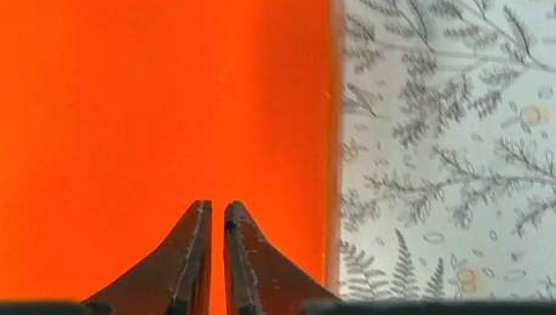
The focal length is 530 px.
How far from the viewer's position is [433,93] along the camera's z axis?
0.976ft

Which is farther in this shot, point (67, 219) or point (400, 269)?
point (400, 269)

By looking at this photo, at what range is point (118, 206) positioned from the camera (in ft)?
0.90

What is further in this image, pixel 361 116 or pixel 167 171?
pixel 361 116

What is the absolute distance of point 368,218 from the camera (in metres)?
0.31

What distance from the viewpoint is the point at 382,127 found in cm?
30.6

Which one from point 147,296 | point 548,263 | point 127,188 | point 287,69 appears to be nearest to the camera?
point 147,296

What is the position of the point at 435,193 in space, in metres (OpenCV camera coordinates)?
(0.087, 0.020, 0.304)

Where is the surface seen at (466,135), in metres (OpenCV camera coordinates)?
(0.101, -0.012, 0.296)

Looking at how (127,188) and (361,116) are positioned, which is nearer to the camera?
(127,188)

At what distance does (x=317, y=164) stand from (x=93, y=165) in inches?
4.70

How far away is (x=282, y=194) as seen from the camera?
0.26m

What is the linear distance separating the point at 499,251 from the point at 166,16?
0.22 meters

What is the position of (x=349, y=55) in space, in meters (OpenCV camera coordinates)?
(0.040, -0.059, 0.305)

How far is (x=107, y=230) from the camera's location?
0.911 feet

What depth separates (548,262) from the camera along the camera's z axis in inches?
11.61

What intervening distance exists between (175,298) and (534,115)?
0.26 metres

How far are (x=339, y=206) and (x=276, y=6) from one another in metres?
0.13

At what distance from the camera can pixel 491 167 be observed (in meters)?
0.29

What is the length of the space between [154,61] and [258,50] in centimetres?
5.4

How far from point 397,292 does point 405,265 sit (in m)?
0.02

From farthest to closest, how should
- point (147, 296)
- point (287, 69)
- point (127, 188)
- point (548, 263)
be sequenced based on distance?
point (548, 263)
point (127, 188)
point (287, 69)
point (147, 296)

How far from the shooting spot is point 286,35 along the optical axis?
0.798 ft
